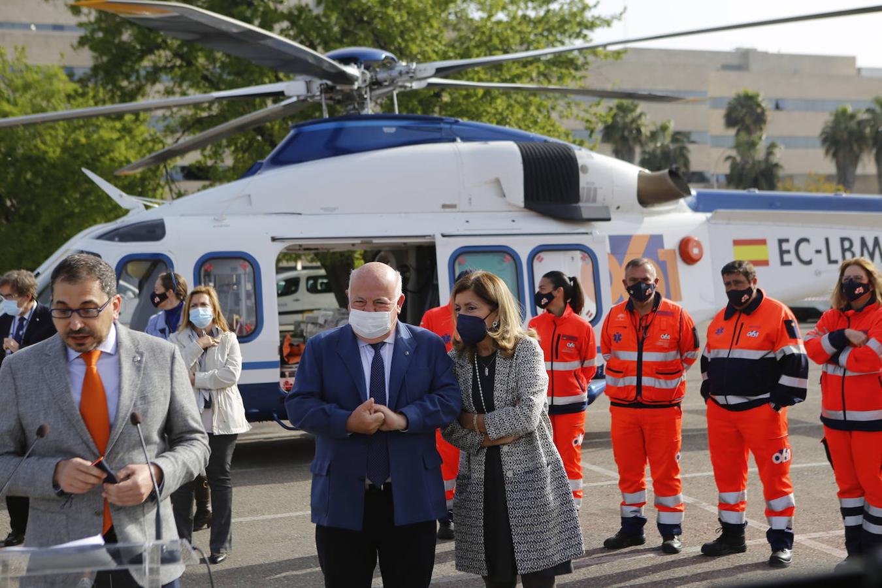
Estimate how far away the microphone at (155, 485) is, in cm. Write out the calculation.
Edges: (135, 412), (162, 539)
Actual span parallel to the image plane ≈ 40.1 cm
Apparent span = sqrt((162 - 135)^2 + (539 - 412)^2) = 130 px
Focal length ≈ 920 px
Distance from the camera = focal length * actual span / apparent span = 920 * 40.1 / 130 = 283.8 cm
